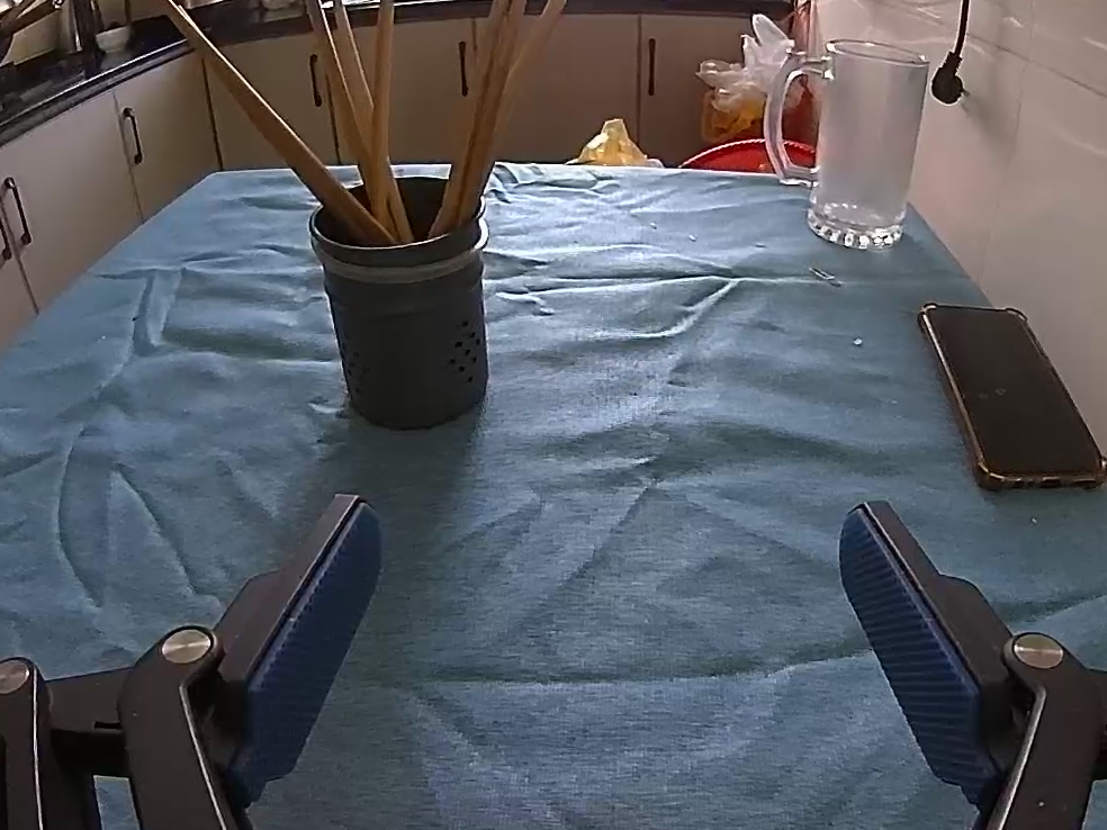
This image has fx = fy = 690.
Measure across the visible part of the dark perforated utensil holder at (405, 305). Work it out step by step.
True size ≈ 7.1 cm
Opposite edges: (333, 319), (483, 318)
Apparent size = √((483 − 333)² + (319 − 318)²) = 150 px
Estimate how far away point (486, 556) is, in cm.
26.3
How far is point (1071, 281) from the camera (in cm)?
48.8
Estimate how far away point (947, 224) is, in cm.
72.3
